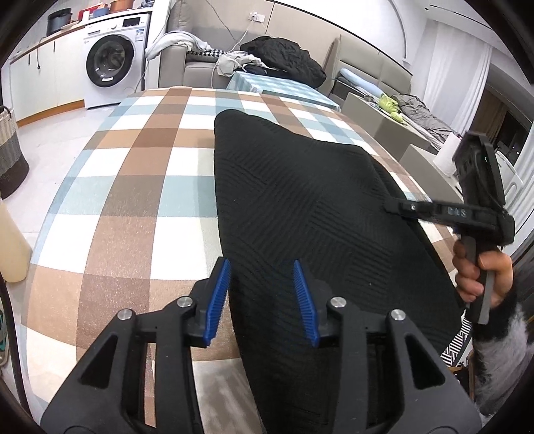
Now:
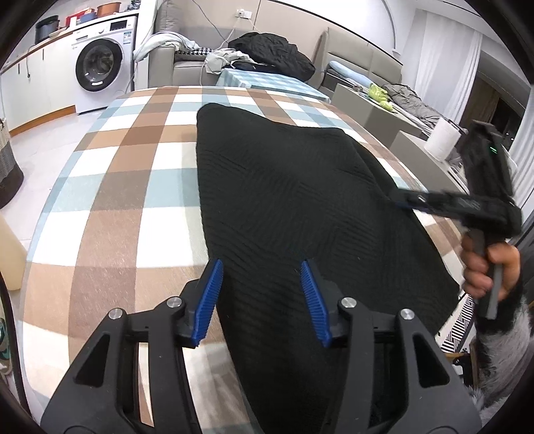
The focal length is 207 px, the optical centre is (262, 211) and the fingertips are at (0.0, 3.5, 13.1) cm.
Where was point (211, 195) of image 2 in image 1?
[228, 208]
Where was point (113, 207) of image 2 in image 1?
[125, 213]
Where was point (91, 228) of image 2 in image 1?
[102, 234]
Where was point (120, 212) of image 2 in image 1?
[132, 218]
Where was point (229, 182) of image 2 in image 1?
[250, 196]
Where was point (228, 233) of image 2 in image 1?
[241, 247]
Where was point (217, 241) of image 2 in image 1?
[231, 256]
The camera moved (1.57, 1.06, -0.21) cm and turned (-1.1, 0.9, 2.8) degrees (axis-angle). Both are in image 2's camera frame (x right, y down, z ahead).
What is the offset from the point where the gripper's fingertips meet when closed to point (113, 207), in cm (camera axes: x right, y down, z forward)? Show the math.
In image 1: (125, 213)
Lens distortion: too large to triangulate
Estimated depth ≈ 18.9 cm
Right of the camera ≈ -16.8 cm
Down from the camera ≈ -0.4 cm
From the fingertips = (right, down, depth) − fingertips = (-16.8, -0.4, 18.9) − (0.0, 3.5, 13.1) = (-16.8, -3.9, 5.8) cm
Would closing now pinch that exact spot? no
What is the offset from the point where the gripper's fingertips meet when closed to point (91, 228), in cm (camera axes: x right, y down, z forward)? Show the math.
In image 1: (102, 234)
Lens distortion: too large to triangulate
Estimated depth ≈ 16.3 cm
Right of the camera ≈ -18.1 cm
Down from the camera ≈ 1.9 cm
From the fingertips = (right, down, depth) − fingertips = (-18.1, 1.9, 16.3) − (0.0, 3.5, 13.1) = (-18.1, -1.6, 3.2) cm
Would closing now pinch that exact spot? no
